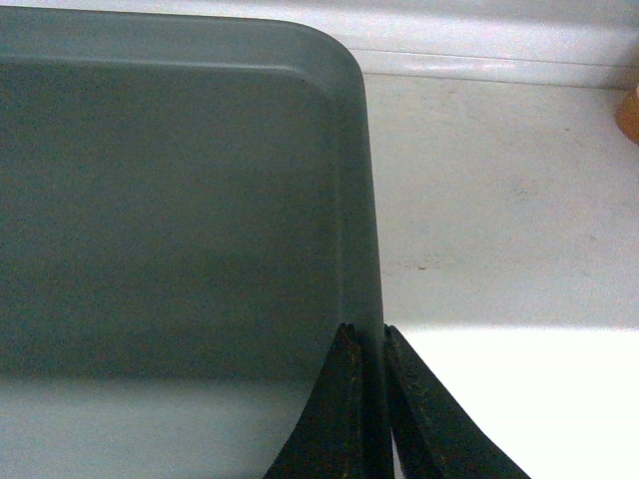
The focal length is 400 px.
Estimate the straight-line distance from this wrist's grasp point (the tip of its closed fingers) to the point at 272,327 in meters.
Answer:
0.02

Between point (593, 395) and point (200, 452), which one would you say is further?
point (593, 395)

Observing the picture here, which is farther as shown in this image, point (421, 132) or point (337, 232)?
point (421, 132)

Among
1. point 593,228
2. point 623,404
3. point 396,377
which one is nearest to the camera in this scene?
point 396,377

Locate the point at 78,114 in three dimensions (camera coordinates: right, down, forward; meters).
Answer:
(-0.089, -0.048, 0.143)

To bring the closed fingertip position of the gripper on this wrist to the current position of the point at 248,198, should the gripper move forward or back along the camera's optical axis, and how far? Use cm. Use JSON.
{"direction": "forward", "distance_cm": 2.6}

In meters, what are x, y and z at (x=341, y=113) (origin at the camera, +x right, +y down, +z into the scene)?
(0.005, -0.048, 0.144)

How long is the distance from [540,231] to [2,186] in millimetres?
260

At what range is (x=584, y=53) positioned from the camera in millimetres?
303

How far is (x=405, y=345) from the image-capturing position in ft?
0.29

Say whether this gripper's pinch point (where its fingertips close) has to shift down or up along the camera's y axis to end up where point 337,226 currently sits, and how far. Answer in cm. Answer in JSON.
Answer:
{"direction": "up", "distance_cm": 2.9}

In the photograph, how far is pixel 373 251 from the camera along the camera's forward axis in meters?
0.10

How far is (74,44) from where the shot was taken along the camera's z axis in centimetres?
15.5

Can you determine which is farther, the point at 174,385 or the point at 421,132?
the point at 421,132

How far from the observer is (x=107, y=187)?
12.6 centimetres

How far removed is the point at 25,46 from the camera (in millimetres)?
154

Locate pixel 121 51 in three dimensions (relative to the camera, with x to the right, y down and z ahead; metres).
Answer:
(-0.081, -0.077, 0.156)

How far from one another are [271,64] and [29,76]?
0.302 ft

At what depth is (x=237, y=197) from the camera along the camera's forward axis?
12.8 cm

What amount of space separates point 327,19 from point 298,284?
24.0 cm

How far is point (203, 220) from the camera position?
4.79 inches

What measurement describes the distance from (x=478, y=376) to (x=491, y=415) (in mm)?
18

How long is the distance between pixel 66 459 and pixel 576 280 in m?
0.24

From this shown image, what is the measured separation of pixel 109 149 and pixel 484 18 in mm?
269

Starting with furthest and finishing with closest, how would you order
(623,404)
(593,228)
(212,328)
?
(593,228) > (623,404) > (212,328)

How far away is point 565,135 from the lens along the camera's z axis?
29.5 centimetres

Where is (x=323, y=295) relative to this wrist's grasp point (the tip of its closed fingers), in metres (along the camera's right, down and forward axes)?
(-0.010, -0.009, 0.011)
